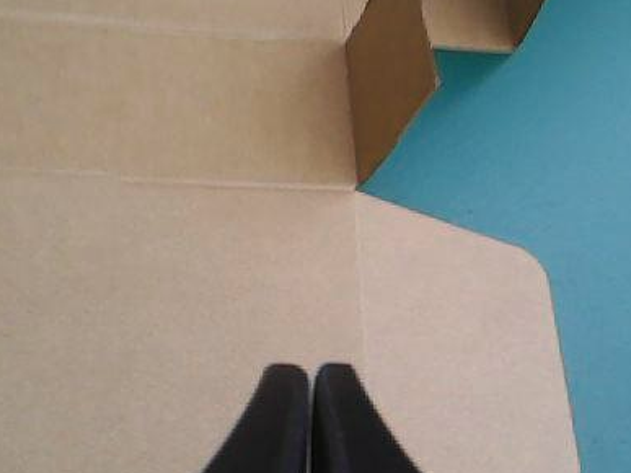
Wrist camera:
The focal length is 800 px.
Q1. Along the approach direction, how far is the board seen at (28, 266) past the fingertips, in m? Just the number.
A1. 0.230

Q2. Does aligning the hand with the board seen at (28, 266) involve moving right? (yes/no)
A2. no

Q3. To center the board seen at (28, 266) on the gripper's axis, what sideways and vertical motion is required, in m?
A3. 0.125 to the left; 0.080 down

